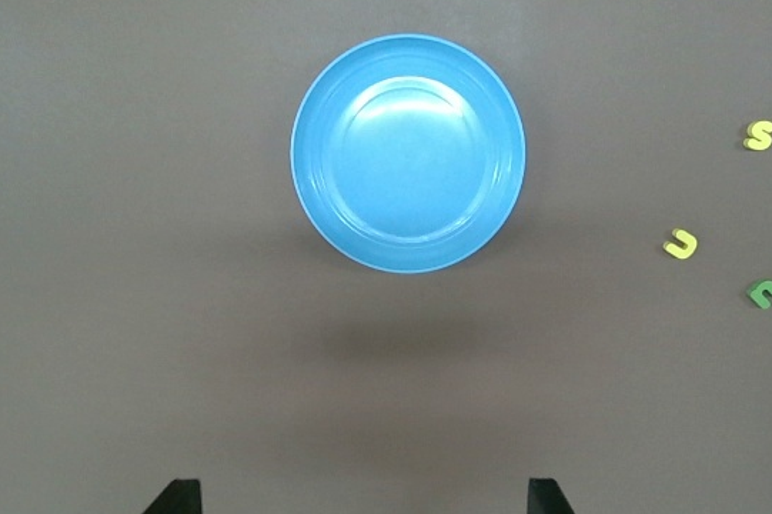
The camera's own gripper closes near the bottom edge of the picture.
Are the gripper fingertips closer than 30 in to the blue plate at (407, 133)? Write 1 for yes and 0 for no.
1
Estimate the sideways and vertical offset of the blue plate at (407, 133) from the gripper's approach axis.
right: 0.6 in, up: 6.4 in
